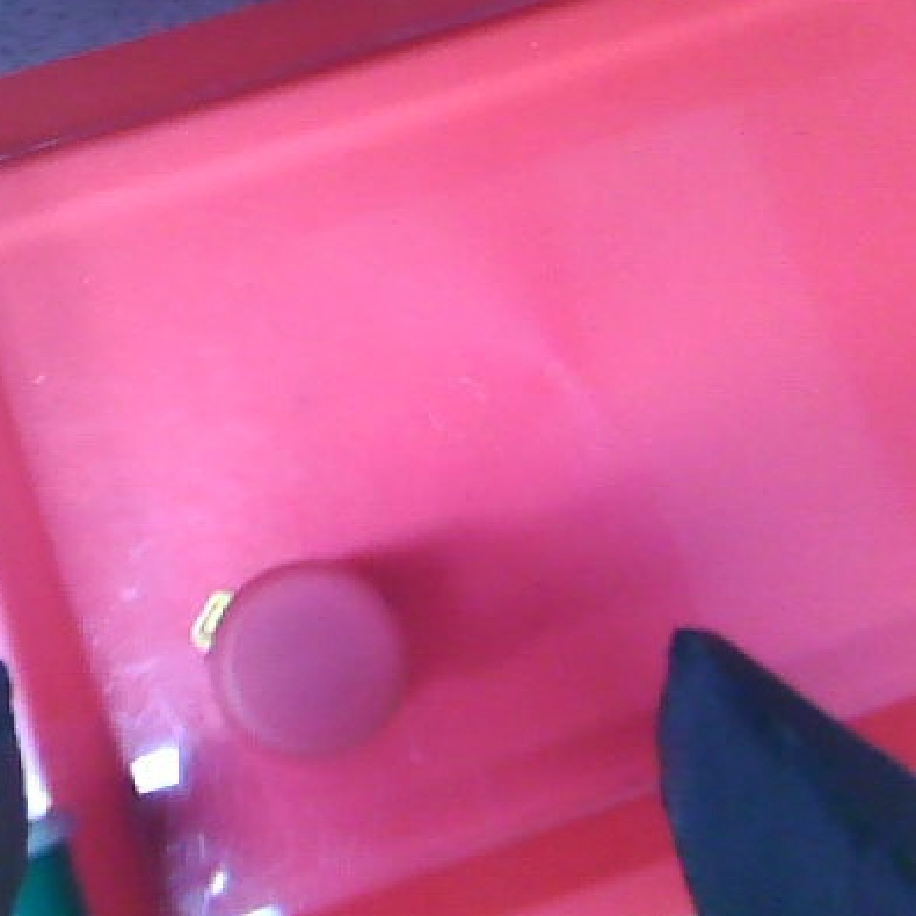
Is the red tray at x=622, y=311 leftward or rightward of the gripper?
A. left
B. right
B
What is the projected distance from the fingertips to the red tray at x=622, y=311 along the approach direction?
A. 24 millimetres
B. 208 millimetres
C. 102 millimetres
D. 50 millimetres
B
